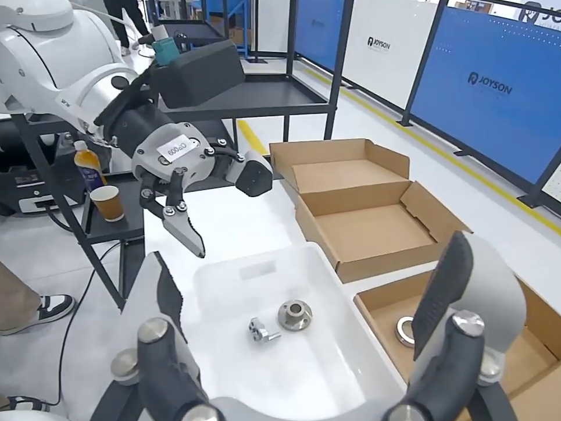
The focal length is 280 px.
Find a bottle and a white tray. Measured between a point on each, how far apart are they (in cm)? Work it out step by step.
Bottle: at (86, 159), depth ≈ 78.3 cm
White tray: at (321, 370), depth ≈ 38.9 cm
Offset across the image ≈ 78.0 cm
Depth offset = 78.3 - 38.9 = 39.4 cm
Distance = √(offset across the image² + depth offset²) = √(78.0² + 39.4²) = 87.4 cm
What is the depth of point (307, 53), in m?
3.431
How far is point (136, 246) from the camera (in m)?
1.097
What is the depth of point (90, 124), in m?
0.243
